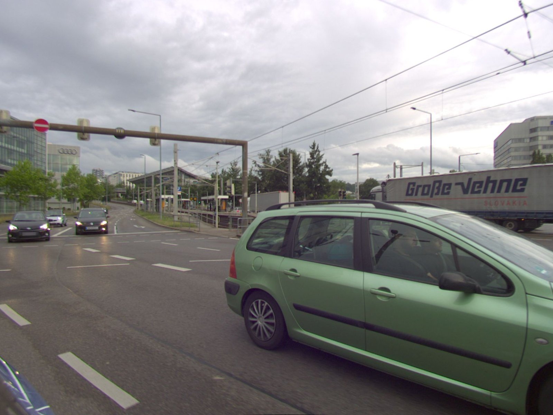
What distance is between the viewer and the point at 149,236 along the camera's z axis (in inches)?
800

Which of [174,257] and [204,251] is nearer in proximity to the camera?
[174,257]

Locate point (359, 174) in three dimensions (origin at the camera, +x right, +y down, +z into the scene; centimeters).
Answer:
(576, -225, 2367)

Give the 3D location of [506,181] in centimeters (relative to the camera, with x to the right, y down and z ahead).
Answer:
(1463, -161, 2147)

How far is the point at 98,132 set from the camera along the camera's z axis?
669 inches

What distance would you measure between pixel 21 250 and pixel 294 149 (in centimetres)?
5728

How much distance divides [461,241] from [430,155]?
3568 cm

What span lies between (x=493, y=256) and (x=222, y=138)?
17.4m

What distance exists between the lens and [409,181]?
28152 mm

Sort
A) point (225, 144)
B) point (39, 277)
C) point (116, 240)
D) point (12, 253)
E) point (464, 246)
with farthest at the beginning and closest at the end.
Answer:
1. point (225, 144)
2. point (116, 240)
3. point (12, 253)
4. point (39, 277)
5. point (464, 246)

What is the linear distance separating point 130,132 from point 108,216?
7846mm

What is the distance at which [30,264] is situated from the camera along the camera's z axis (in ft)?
32.5

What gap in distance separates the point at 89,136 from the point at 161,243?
670 centimetres

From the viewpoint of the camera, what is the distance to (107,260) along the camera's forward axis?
1035 cm

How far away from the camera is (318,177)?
56.8 m

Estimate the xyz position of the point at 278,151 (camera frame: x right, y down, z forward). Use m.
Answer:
(0.34, -10.66, 67.96)

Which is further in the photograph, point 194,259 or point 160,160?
point 160,160

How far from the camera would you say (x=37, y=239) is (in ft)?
59.3

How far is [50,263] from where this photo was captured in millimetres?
9990

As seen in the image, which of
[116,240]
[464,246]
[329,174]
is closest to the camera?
[464,246]

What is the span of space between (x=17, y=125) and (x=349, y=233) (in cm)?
1761

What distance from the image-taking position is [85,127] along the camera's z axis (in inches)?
653

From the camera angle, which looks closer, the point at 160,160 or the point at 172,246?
the point at 172,246
